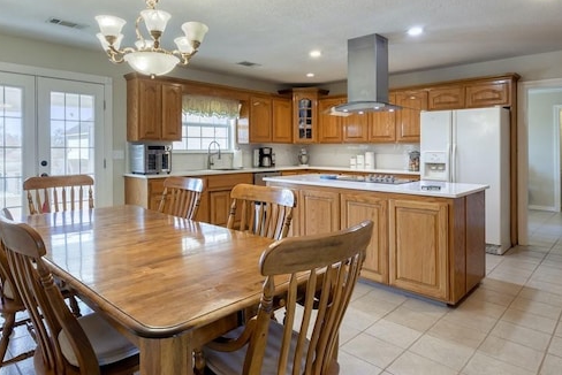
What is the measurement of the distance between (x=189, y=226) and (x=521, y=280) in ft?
10.4

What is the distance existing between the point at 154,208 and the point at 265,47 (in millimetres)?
2264

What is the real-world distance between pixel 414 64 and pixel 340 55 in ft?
3.98

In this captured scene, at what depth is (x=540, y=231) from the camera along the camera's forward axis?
597cm

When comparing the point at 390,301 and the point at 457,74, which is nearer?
the point at 390,301

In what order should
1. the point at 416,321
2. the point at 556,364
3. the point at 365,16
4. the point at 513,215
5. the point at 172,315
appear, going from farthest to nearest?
the point at 513,215, the point at 365,16, the point at 416,321, the point at 556,364, the point at 172,315

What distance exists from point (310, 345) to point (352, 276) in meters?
0.25

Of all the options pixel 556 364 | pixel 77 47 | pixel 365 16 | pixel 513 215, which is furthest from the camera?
pixel 513 215

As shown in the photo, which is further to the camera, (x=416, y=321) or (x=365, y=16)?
(x=365, y=16)

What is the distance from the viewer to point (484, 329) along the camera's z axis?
2681mm

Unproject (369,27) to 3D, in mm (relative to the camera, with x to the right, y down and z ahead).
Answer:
(818, -1512, 3762)

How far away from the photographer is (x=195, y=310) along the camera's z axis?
3.49 feet

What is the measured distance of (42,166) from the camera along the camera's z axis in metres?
3.93

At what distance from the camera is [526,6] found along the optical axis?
338 cm

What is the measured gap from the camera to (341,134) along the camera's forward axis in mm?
6445

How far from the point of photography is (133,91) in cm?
460

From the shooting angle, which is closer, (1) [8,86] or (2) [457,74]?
(1) [8,86]

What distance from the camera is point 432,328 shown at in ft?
8.83

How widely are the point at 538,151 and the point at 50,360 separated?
8917 millimetres

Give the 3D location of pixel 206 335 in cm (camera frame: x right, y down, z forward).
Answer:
(-23, 46, 116)

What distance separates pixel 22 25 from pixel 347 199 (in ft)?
11.1

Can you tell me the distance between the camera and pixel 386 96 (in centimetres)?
410

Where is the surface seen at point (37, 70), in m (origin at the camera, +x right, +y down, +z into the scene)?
(-2.56, -1.23, 3.87)
